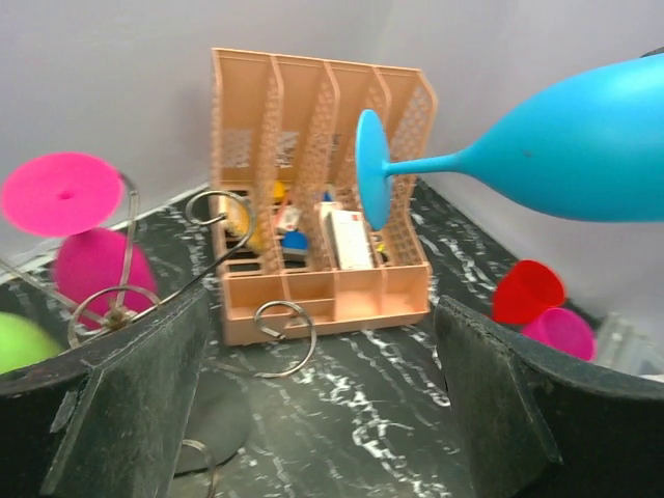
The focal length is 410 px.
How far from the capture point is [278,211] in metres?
0.760

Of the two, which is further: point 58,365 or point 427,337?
point 427,337

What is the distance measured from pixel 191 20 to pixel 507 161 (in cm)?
51.9

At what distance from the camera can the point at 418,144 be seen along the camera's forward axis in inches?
26.28

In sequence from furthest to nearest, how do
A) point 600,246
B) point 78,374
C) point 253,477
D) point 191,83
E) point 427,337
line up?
point 600,246 → point 427,337 → point 191,83 → point 253,477 → point 78,374

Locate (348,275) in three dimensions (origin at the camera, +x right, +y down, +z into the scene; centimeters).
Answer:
(3.7, 3.7, 63.3)

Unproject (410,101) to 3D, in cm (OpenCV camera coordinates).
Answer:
(14.5, -25.4, 68.3)

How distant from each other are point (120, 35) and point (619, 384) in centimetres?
60.1

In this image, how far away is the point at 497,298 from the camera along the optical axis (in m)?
0.640

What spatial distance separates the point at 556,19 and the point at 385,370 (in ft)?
2.114

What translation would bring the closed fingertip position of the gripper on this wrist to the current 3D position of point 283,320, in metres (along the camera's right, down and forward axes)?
(-0.055, 0.076, 0.419)

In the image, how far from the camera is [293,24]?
2.268 ft

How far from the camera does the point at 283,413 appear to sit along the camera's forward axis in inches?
22.11

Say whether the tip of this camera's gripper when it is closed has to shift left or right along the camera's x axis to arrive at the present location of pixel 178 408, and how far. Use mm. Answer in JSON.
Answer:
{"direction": "left", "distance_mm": 41}

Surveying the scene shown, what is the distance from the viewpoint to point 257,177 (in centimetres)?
73.6

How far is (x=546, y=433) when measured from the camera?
0.073 metres

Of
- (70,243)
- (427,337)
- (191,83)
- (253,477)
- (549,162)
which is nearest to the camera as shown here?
(549,162)

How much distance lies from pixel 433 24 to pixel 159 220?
65.3cm

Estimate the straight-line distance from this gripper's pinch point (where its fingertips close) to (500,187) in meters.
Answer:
0.132

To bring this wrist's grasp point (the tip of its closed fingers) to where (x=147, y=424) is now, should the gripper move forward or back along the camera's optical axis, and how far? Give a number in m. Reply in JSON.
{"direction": "back", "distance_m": 0.051}

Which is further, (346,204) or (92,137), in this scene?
(346,204)

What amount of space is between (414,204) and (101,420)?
0.846 meters

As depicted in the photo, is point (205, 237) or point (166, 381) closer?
point (166, 381)

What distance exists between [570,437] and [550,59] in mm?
812

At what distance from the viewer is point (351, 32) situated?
2.675 ft

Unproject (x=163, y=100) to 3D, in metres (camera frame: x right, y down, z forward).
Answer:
(-0.240, -0.226, 0.602)

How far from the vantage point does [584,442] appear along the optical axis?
0.204 feet
